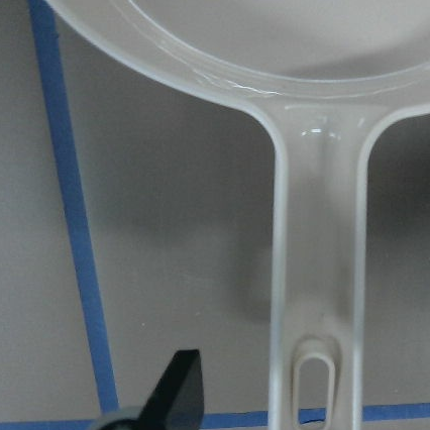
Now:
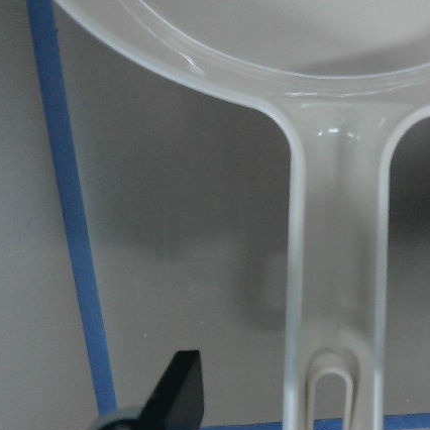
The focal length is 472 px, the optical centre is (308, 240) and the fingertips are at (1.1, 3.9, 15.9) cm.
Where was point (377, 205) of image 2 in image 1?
[355, 201]
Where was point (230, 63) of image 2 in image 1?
[222, 67]
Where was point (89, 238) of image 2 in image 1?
[89, 231]
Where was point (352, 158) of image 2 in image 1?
[333, 157]
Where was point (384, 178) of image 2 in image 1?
[362, 175]
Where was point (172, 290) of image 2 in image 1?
[168, 281]
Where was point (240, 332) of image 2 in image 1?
[233, 322]
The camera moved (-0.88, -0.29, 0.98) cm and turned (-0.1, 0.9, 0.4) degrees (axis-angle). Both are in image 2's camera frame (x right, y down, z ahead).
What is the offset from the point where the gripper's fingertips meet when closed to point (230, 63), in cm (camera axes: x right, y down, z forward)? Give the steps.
In image 1: (222, 67)
Lens distortion: small
Corrected for the turn = (222, 67) rotated by (0.1, -0.9, -0.4) degrees = (213, 66)
Disparity in x = 213 − 230 = -17 px
Pixels from centre = 213 − 308 = -95 px
Depth = (focal length × move right − pixels from centre × move ahead) ÷ disparity = (472 × (-0.88) − (-95) × 0.98) ÷ (-17) = (-415.36 − (-93.1)) ÷ (-17) = -322.26 ÷ (-17) = 19.0 cm
Right of the camera = (x − centre x) × depth ÷ focal length = (230 − 308) × 19.0 ÷ 472 = -3.1 cm
Down from the camera = (y − centre y) × depth ÷ focal length = (63 − 240) × 19.0 ÷ 472 = -7.1 cm
From the fingertips = (right, down, depth) − fingertips = (-3.1, -7.1, 19.0) − (1.1, 3.9, 15.9) = (-4.2, -11.0, 3.1) cm
Between the fingers? no
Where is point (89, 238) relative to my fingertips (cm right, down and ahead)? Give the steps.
In image 1: (89, 231)
Lens distortion: small
Corrected for the turn = (89, 231) rotated by (0.1, -0.9, -0.4) degrees = (80, 232)
Disparity in x = 80 − 89 = -9 px, too small to triangulate
Depth ≈ 21.4 cm
Right of the camera = (x − centre x) × depth ÷ focal length = (89 − 308) × 21.4 ÷ 472 = -9.9 cm
Down from the camera = (y − centre y) × depth ÷ focal length = (238 − 240) × 21.4 ÷ 472 = -0.1 cm
From the fingertips = (right, down, depth) − fingertips = (-9.9, -0.1, 21.4) − (1.1, 3.9, 15.9) = (-11.0, -4.0, 5.5) cm
Between the fingers? no
